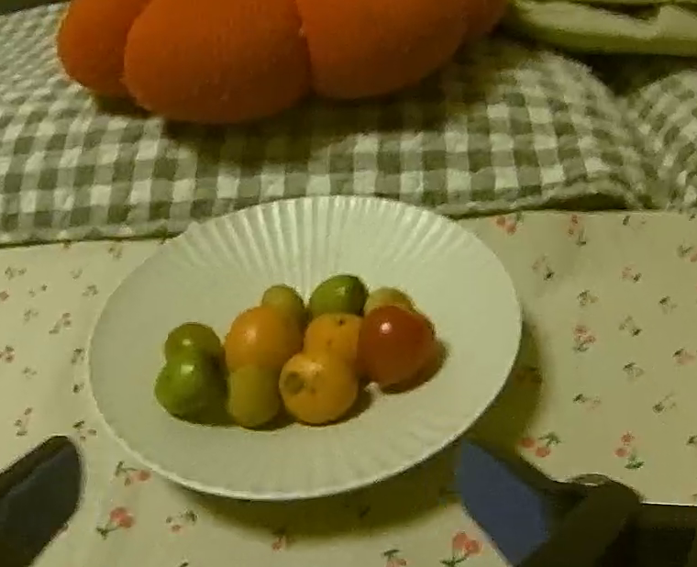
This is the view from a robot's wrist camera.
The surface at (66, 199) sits 455 millimeters from the camera.
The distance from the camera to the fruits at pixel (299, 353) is 309 millimeters.
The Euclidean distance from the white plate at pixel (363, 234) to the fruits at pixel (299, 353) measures 105 millimeters.
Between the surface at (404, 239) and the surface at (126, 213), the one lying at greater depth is the surface at (126, 213).
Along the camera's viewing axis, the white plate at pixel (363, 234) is 390 millimeters out.
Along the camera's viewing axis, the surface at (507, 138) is 443 millimeters out.
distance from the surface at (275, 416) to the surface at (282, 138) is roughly 223 millimeters
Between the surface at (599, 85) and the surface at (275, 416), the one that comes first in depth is the surface at (275, 416).
